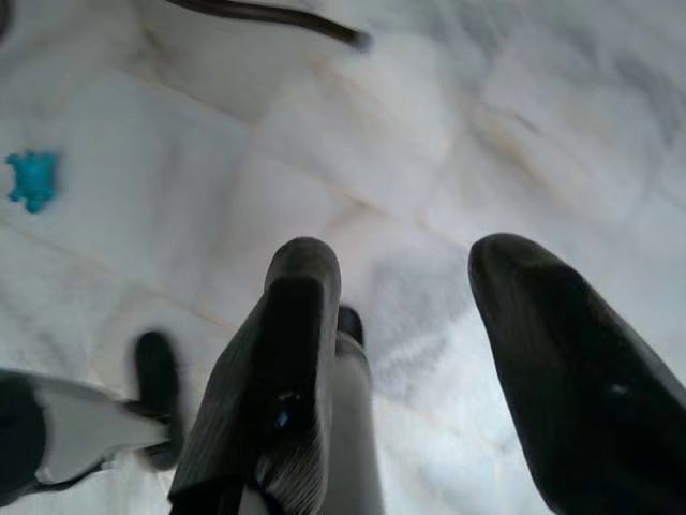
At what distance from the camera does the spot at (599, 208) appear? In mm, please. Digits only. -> 630
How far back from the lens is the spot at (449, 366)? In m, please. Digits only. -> 0.63
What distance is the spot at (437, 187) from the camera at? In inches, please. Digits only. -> 25
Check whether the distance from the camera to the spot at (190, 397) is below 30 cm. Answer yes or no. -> no
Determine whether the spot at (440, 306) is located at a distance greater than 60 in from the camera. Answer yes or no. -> no
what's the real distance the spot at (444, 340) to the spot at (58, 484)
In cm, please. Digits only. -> 48
